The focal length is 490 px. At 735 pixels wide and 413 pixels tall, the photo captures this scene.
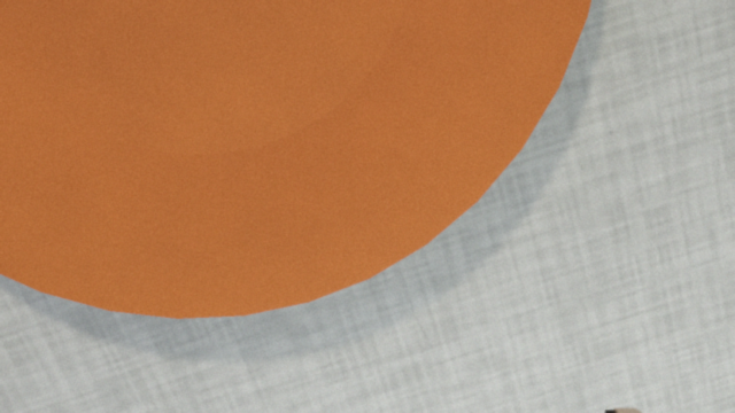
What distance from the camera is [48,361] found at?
0.621ft

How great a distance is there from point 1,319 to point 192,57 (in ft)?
0.40

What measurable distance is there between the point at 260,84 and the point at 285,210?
44mm

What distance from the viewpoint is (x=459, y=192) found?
0.17 m

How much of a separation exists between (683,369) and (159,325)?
21.4cm

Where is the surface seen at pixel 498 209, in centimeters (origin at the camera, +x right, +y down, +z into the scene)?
(5.0, 0.1, 18.6)

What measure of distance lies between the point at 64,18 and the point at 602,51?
183 millimetres

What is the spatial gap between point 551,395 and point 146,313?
0.532ft

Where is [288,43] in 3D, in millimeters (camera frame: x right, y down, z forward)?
(-26, -55, 166)

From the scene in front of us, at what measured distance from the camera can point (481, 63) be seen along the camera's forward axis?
0.533ft

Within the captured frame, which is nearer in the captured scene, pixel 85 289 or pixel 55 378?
pixel 85 289

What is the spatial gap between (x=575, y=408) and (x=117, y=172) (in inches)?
7.94

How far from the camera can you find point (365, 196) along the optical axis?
0.556ft

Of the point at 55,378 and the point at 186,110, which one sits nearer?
the point at 186,110

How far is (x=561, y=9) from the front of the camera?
0.16 metres

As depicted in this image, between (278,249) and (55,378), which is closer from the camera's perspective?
(278,249)

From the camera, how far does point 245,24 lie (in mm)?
164

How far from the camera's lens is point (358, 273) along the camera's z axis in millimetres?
170

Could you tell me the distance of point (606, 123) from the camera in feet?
0.59

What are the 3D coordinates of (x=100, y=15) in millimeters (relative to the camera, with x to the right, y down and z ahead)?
(-87, -62, 161)

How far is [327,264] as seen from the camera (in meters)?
0.17
